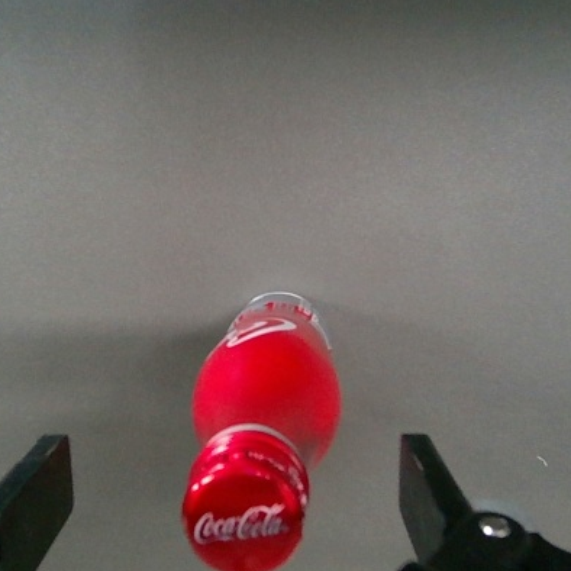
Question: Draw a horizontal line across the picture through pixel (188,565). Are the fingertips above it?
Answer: Yes.

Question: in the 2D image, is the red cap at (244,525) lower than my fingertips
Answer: Yes.

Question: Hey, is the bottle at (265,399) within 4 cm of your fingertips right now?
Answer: Yes.

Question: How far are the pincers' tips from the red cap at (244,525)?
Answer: Roughly 3.6 cm.

